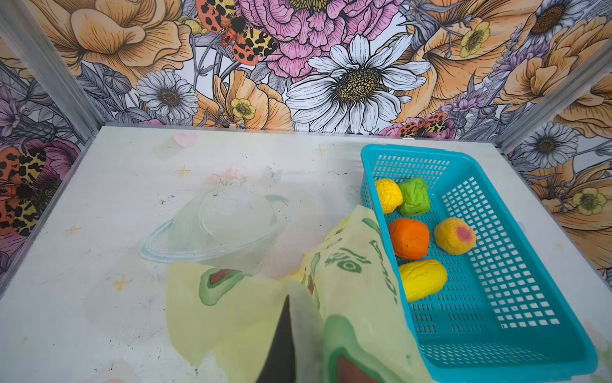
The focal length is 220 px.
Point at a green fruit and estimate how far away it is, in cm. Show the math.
Pixel: (415, 205)
Edges: (402, 197), (428, 197)
Size in the image = 428 − 402 = 26 px
True size ≈ 5.5 cm
Depth = focal length × true size ÷ size in the image = 220 × 5.5 ÷ 26 = 46.5 cm
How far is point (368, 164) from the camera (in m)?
0.412
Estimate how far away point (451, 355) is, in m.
0.298
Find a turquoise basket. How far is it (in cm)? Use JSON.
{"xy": [498, 329], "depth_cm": 37.1}
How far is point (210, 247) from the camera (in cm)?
38.8
